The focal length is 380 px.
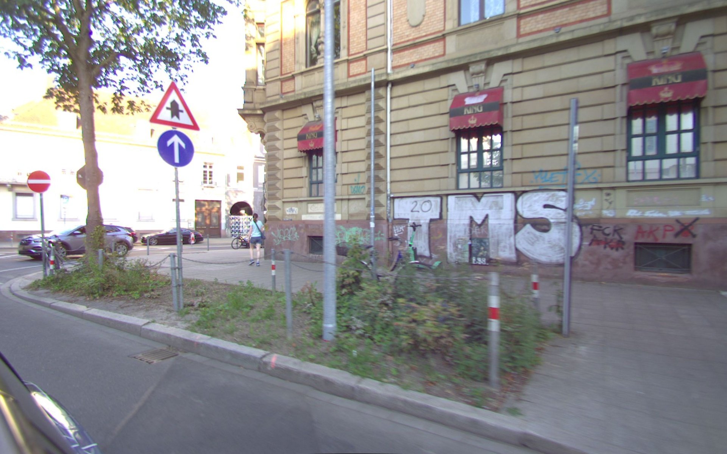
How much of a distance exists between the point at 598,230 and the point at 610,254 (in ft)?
1.67

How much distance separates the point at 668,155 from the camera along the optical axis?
288 inches

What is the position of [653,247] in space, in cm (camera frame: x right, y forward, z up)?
(582, 743, -41)

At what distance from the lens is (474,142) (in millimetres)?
9310

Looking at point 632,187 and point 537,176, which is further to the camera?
point 537,176

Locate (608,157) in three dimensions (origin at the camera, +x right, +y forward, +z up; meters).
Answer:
(5.15, 7.76, 1.35)

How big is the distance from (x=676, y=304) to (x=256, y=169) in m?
37.8

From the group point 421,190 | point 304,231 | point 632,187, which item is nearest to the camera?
point 632,187

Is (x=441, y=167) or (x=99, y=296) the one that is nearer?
(x=99, y=296)

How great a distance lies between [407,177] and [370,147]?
55.6 inches

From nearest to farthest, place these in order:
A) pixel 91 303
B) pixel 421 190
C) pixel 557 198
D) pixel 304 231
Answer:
pixel 91 303, pixel 557 198, pixel 421 190, pixel 304 231

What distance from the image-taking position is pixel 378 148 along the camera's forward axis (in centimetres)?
1041

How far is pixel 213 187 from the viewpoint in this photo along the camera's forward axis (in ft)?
121

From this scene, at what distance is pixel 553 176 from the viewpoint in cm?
828

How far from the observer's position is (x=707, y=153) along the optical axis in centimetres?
696

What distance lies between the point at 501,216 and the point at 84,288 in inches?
359

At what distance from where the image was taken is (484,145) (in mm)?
9148

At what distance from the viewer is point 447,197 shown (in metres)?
9.50

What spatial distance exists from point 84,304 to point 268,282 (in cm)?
338

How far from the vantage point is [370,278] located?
6.09 metres

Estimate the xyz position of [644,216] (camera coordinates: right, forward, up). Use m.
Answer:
(5.58, 7.36, 0.17)

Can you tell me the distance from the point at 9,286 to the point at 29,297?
223cm

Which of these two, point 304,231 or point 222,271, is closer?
point 222,271
